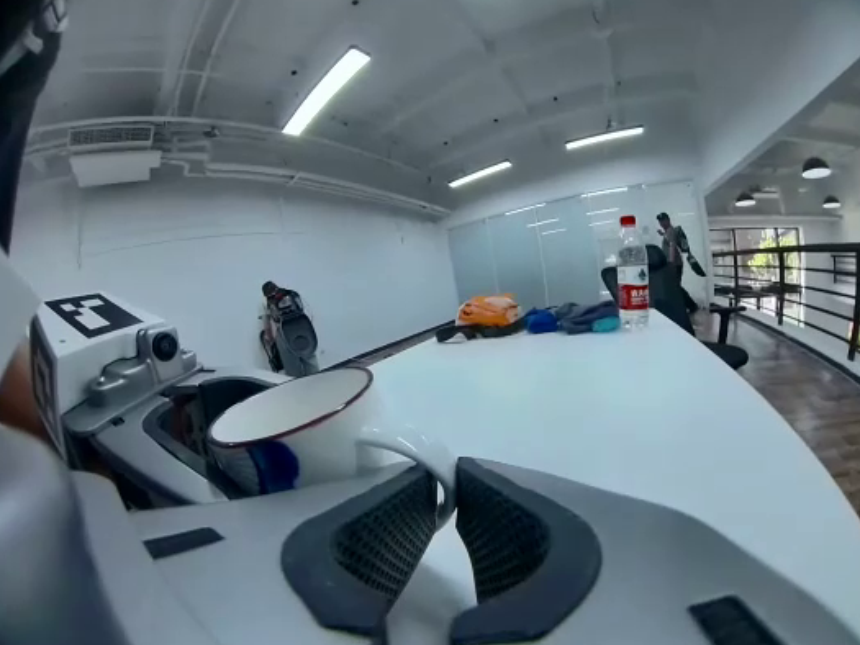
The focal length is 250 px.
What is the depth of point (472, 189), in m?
5.244
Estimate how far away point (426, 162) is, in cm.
453.5
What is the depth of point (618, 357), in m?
0.330
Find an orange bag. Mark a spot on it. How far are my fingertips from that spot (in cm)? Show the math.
Where the fingertips would meet: pixel (433, 452), depth ≈ 10.7 cm
Orange bag: pixel (497, 311), depth ≈ 59.3 cm
Forward = object depth - fingertip depth = 59.3 - 10.7 = 48.6 cm
Right of the fingertips ≈ 12.5 cm
Down from the fingertips ≈ -11.3 cm
Total distance = sqrt(forward^2 + right^2 + down^2) = sqrt(48.6^2 + 12.5^2 + (-11.3)^2) = 51.4 cm
